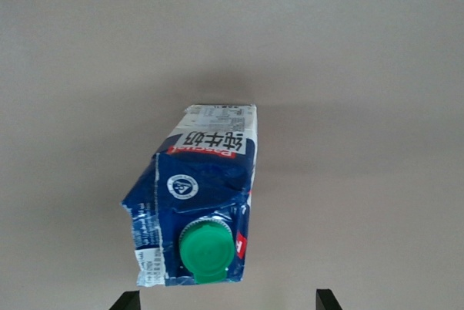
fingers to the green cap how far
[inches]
1.1

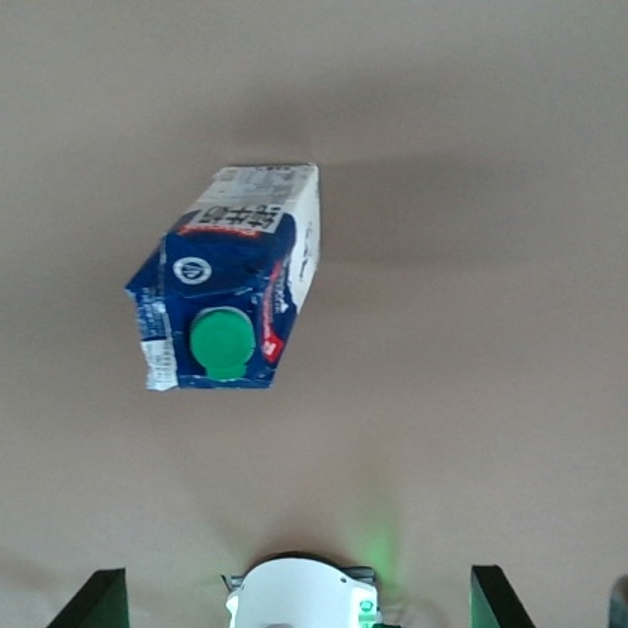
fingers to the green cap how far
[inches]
6.1

